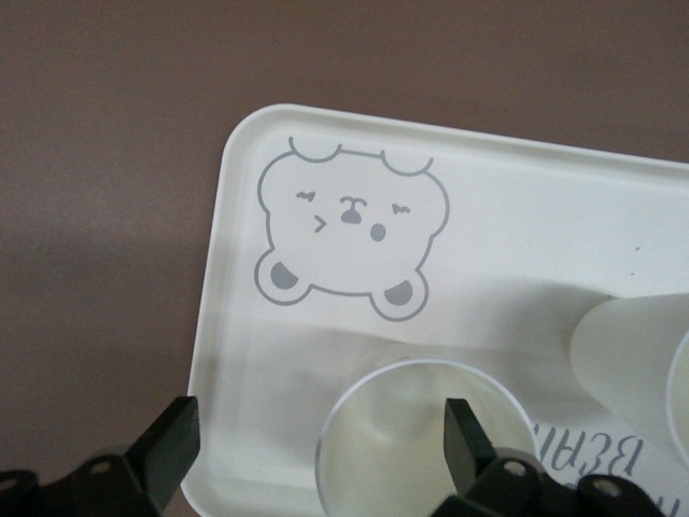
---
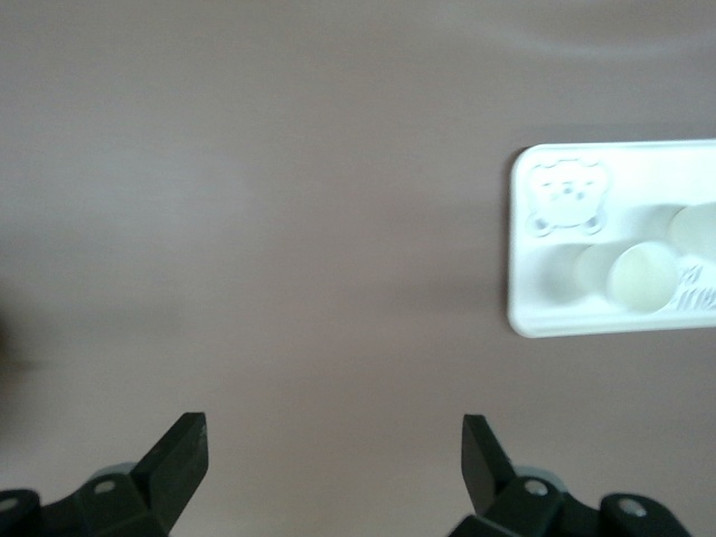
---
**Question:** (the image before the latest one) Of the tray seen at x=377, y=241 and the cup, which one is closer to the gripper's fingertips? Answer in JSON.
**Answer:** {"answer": "cup"}

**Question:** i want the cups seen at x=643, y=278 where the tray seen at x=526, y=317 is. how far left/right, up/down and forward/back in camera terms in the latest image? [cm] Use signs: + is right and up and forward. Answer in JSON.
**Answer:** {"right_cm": -9.3, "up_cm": -4.7, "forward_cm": 7.5}

